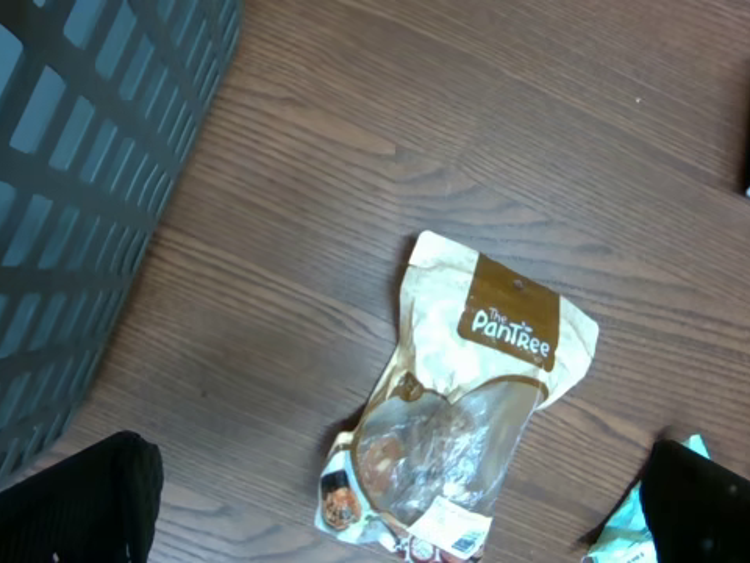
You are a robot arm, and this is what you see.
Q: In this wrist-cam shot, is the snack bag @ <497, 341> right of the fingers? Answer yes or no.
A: yes
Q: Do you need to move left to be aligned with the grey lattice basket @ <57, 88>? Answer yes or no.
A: yes
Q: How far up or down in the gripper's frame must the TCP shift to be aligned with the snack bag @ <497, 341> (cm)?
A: The up/down move of the end effector in its own frame that lines it up with the snack bag @ <497, 341> is 10.8 cm down.
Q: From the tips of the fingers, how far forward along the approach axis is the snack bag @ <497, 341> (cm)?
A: The forward offset of the snack bag @ <497, 341> from the gripper's fingertips along the approach axis is 21.0 cm.
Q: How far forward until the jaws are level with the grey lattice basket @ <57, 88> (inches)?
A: Projected onto the approach axis, the distance from the fingertips to the grey lattice basket @ <57, 88> comes to 4.1 in.
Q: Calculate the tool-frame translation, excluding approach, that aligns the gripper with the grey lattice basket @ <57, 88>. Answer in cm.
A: In the gripper's own frame, pointing the fingers straight at the grey lattice basket @ <57, 88> calls for a shift of 11.0 cm left and 5.7 cm up.
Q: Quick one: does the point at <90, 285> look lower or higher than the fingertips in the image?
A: In the image, the point at <90, 285> appears higher than the fingertips.
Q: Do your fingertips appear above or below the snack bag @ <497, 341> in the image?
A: In the image, the fingertips are below the snack bag @ <497, 341>.
